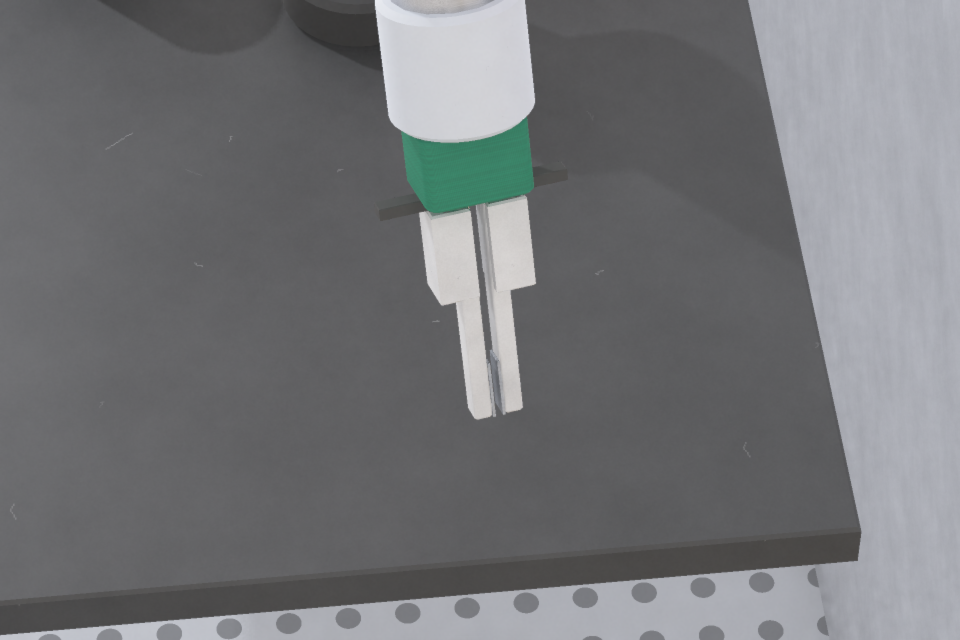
| depth reading for the surface at 297,0 | 7.4 feet |
| the surface at 925,547 distance from lens | 8.8 feet |
| the surface at 813,586 observed depth | 10.4 feet |
| depth of the surface at 339,3 | 7.3 feet |
| measured depth of the surface at 564,177 | 5.8 feet |
